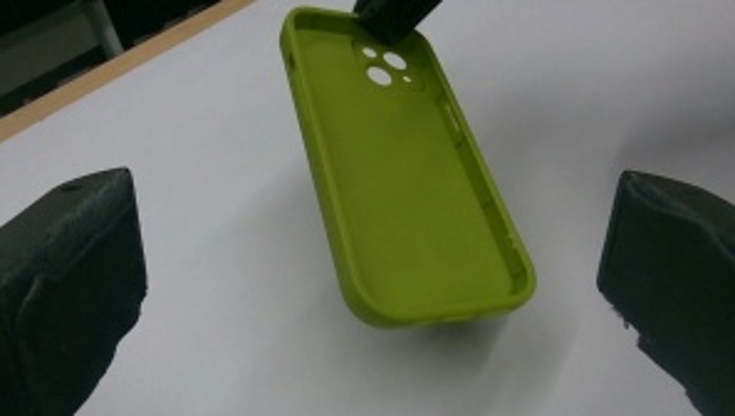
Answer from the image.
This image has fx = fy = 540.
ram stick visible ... false
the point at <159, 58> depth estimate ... 0.508 m
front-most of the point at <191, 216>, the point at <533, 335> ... the point at <533, 335>
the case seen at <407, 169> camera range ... 0.226 m
